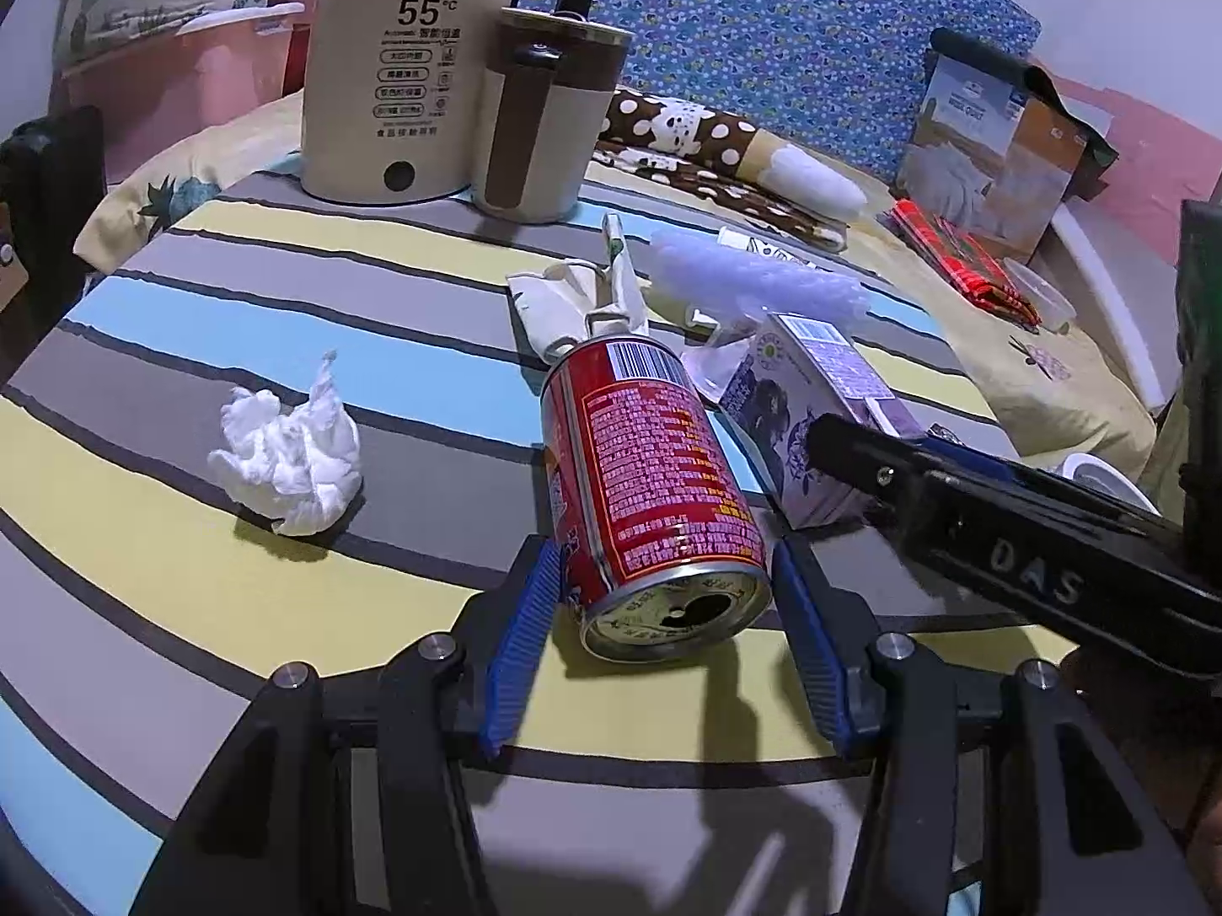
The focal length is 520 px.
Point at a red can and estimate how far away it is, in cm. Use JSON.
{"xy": [653, 526], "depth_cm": 10.7}
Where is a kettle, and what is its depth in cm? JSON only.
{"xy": [410, 24], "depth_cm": 20.4}
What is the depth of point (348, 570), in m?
0.121
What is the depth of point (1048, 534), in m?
0.073
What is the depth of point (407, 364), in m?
0.186
